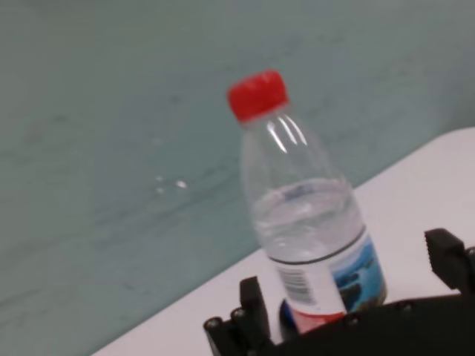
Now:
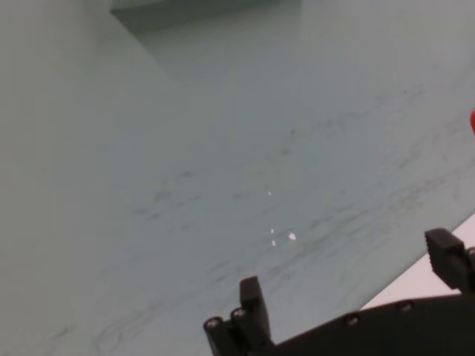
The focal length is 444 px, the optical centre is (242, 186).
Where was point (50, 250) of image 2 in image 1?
out of view
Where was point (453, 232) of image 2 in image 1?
[364, 185]
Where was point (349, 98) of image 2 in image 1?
[256, 45]
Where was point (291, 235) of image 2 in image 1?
[180, 183]
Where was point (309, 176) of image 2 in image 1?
[205, 126]
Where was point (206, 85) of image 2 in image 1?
[85, 28]
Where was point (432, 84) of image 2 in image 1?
[357, 32]
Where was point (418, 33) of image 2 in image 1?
out of view
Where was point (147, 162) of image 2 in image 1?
[16, 106]
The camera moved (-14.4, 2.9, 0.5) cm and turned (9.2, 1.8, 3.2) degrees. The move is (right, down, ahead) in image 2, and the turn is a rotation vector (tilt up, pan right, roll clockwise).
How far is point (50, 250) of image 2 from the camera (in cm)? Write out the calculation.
In image 1: out of view, so can't triangulate
Depth by eye: about 38.8 cm
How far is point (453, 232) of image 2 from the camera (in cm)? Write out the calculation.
In image 1: (364, 185)
Lens distortion: small
Corrected for the turn = (364, 185) rotated by (-9.2, -1.8, -3.2) degrees = (352, 250)
Parallax in x = 352 - 453 = -101 px
Pixels from centre = 352 - 242 = 110 px
Depth = (focal length * move right - pixels from centre * move ahead) / parallax = (444 * (-14.4) - 110 * 0.5) / (-101) = (-6393.6 - 55) / (-101) = -6448.6 / (-101) = 63.8 cm
